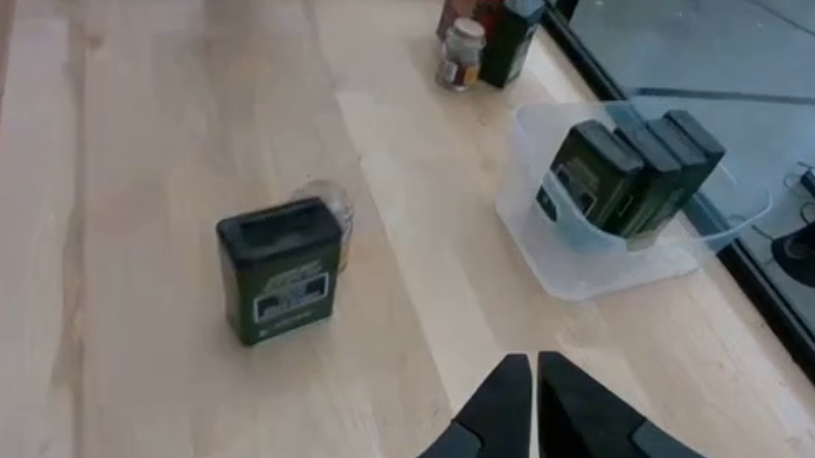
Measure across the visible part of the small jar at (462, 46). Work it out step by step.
Actual span ≈ 6.6 cm
Opposite edges: (454, 90), (468, 19)
Span in the image = √((468 - 454)² + (90 - 19)²) = 72 px
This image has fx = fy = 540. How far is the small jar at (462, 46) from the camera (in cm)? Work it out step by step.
Distance = focal length × actual span / span in the image = 540 × 6.6 / 72 = 49.5 cm
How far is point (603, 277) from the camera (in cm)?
40.9
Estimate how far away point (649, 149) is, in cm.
42.3
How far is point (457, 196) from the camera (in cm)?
44.7
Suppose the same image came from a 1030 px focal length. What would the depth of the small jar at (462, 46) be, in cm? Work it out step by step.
Distance = focal length × actual span / span in the image = 1030 × 6.6 / 72 = 94.4 cm
